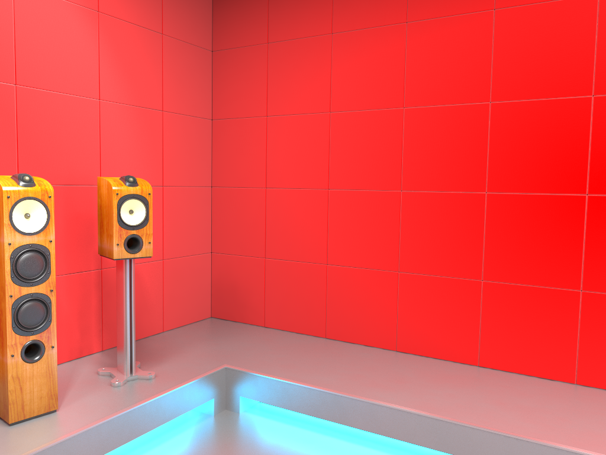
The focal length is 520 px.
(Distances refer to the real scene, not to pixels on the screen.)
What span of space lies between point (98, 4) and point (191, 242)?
1640 mm

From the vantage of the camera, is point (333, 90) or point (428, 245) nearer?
point (428, 245)

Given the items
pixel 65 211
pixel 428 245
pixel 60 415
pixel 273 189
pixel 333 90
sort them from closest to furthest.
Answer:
pixel 60 415
pixel 65 211
pixel 428 245
pixel 333 90
pixel 273 189

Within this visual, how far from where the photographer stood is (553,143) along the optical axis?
276 centimetres

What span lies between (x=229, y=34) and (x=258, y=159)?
37.0 inches

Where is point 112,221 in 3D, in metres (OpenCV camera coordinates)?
(-0.94, -0.03, 2.58)

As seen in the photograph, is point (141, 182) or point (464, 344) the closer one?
point (141, 182)

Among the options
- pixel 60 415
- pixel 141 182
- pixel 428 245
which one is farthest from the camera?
pixel 428 245

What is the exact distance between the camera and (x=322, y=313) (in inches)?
139

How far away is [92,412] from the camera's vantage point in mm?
2333

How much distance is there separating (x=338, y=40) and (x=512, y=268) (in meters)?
1.76

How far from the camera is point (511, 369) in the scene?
9.64 ft

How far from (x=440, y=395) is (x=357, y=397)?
422 millimetres

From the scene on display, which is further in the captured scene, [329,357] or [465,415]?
[329,357]

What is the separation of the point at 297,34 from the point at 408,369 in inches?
88.7

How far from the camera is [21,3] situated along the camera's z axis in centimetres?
264

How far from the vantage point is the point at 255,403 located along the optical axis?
3051mm

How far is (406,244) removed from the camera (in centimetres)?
321

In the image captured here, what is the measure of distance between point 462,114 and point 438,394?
1.54m

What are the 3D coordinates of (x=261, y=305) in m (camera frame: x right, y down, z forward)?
(-0.30, 0.57, 3.79)

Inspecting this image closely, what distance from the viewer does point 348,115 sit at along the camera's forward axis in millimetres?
3354

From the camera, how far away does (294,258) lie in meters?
3.62

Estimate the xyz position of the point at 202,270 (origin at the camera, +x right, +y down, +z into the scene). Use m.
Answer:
(-0.75, 0.32, 3.92)
